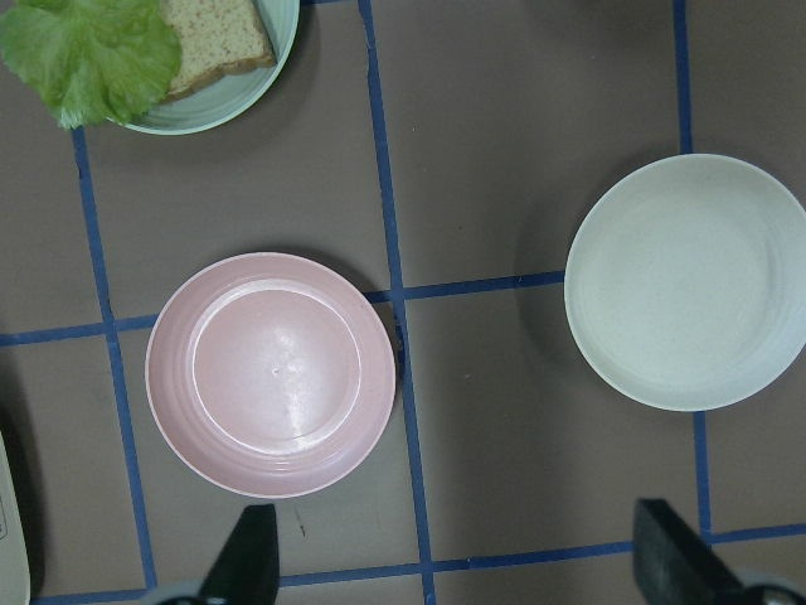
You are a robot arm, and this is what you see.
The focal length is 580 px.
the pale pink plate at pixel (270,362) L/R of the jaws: left
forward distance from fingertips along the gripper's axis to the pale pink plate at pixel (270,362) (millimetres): 328
